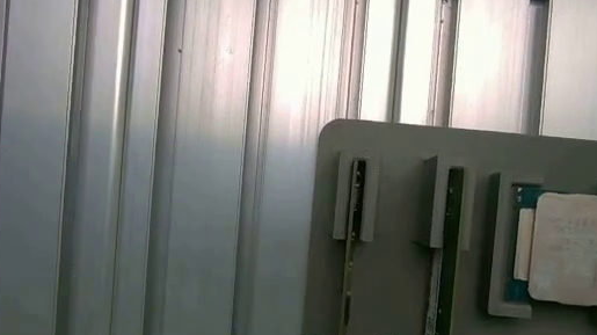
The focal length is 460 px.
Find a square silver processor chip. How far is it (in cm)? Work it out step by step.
Location: (585, 234)
Edges: (578, 305), (590, 195)
Apparent size = √((590 - 578)² + (305 - 195)²) = 111 px
Physical size ≈ 4.4 cm
Distance from the camera = focal length · physical size / apparent size = 460 · 4.4 / 111 = 18.2 cm
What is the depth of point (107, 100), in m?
0.200
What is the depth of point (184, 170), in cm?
20.0
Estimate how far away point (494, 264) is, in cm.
18.2
